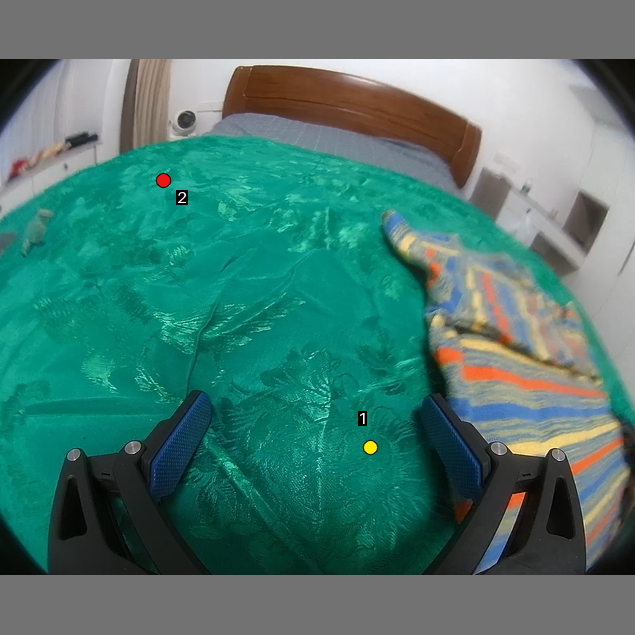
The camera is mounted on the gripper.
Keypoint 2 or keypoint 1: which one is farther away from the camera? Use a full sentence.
Of keypoint 2 and keypoint 1, the more remote from the camera is keypoint 2.
